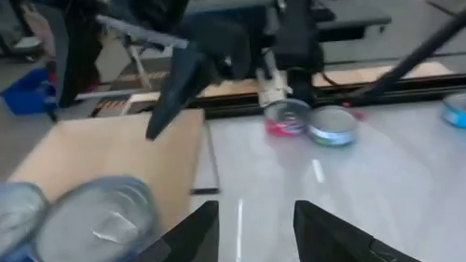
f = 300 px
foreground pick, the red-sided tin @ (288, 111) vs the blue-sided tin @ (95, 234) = The blue-sided tin.
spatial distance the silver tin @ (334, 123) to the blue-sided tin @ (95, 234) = 441 millimeters.
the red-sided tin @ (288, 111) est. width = 80 millimeters.
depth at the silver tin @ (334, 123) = 532 millimeters.
